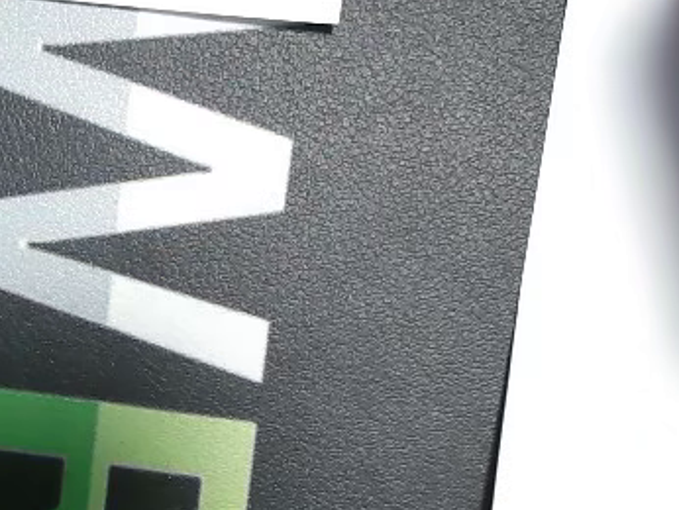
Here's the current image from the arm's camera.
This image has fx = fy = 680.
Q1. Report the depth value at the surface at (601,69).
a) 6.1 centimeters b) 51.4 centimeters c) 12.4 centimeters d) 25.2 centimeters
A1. c)

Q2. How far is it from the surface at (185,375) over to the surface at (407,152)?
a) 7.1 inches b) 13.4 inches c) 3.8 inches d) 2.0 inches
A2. d)

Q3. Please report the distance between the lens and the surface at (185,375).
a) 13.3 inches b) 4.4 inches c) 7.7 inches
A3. b)

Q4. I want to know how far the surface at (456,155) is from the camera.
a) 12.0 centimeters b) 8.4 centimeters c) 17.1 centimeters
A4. a)

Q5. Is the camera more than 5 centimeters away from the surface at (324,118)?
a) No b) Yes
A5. b)

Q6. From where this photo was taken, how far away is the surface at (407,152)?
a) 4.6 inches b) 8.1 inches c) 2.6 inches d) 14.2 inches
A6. a)

